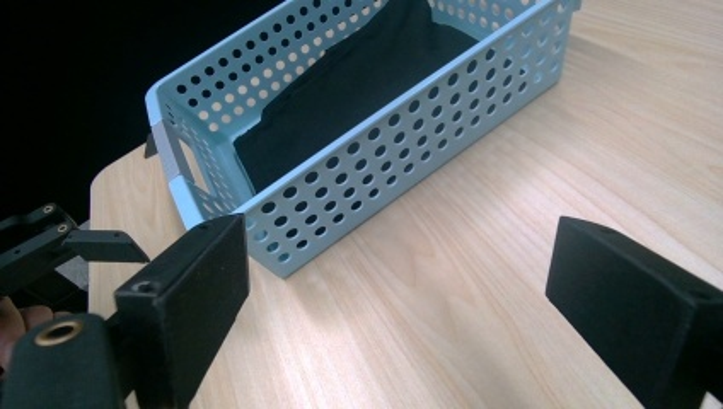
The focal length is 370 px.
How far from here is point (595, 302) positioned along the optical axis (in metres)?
0.08

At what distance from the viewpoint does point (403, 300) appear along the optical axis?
0.23 metres

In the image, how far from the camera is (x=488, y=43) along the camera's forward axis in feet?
0.71

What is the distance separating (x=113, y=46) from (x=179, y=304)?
3.287ft

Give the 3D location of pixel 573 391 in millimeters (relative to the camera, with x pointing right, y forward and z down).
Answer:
(103, 178, 91)

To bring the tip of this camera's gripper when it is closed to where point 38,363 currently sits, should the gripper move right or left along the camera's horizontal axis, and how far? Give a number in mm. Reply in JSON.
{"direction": "left", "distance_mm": 53}

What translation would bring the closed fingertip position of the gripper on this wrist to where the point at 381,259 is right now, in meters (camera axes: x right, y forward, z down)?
(0.005, 0.141, 0.031)

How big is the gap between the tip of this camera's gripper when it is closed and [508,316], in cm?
13.3

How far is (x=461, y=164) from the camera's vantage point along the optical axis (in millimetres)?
279

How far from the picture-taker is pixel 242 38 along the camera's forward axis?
13.36 inches

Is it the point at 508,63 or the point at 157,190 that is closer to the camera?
the point at 508,63

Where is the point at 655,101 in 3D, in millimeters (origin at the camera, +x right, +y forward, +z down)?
(207, 258, -72)

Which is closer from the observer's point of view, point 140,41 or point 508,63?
point 508,63

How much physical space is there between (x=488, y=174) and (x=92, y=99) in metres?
0.99

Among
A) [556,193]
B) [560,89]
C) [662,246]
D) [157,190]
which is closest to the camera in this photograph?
[662,246]

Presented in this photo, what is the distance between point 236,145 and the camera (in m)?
0.35

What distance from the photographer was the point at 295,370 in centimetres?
22.7

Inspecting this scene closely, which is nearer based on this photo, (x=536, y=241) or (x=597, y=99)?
(x=536, y=241)

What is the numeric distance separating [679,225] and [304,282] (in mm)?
230

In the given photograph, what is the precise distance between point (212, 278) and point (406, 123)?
0.18 metres

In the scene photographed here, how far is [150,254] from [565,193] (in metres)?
0.34

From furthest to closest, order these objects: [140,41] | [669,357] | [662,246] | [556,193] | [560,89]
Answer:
[140,41]
[560,89]
[556,193]
[662,246]
[669,357]

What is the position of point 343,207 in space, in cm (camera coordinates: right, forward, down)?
(-1.2, 24.9, 0.2)

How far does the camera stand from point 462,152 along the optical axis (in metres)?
0.28

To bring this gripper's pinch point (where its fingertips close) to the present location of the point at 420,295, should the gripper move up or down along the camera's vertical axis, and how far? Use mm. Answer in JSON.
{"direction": "down", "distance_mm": 50}

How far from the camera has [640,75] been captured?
0.902ft

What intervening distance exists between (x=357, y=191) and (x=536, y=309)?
12.7 centimetres
